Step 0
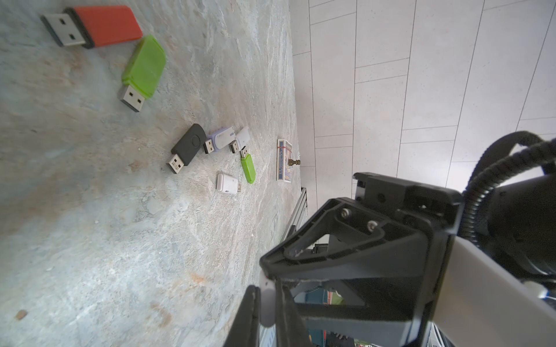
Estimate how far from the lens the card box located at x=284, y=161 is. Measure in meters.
0.420 metres

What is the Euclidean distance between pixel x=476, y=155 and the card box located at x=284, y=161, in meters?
0.557 metres

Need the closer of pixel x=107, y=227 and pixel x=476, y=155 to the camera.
pixel x=107, y=227

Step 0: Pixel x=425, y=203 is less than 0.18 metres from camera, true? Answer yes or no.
yes

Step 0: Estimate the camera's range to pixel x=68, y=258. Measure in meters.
0.102 metres

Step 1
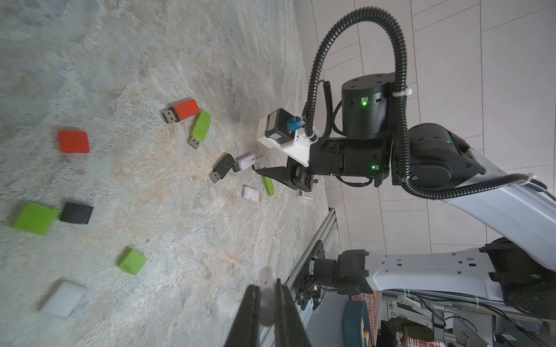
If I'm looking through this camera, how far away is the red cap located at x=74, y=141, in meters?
0.154 metres

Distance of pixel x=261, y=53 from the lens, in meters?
0.417 metres

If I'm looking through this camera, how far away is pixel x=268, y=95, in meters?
0.427 metres

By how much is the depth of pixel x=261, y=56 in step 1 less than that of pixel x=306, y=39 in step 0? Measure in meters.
0.136 metres

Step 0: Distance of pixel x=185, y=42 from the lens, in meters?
0.178 metres

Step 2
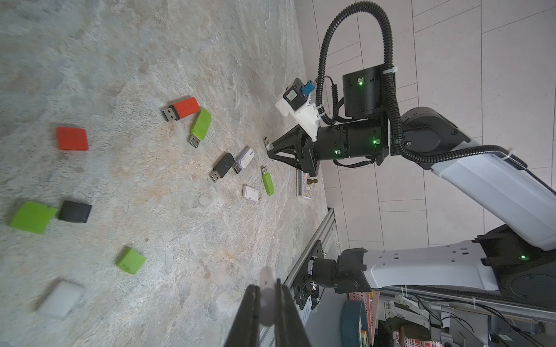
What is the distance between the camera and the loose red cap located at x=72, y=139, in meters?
0.152 metres

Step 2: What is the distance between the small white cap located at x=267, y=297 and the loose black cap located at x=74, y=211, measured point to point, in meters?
0.163 metres

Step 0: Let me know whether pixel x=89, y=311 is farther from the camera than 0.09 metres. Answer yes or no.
yes

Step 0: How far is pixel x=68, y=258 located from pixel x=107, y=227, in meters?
0.022 metres

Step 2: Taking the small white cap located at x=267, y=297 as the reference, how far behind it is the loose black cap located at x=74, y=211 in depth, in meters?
0.064 metres

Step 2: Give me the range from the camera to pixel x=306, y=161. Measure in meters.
0.351 metres

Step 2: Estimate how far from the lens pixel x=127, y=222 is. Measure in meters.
0.182 metres

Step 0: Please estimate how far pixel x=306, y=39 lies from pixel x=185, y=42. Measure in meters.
0.494 metres

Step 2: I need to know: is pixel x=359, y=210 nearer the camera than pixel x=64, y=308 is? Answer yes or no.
no

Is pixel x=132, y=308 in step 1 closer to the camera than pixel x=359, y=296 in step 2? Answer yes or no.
yes

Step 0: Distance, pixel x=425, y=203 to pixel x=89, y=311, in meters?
0.203 metres

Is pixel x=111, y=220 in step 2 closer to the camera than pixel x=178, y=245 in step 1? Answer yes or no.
yes

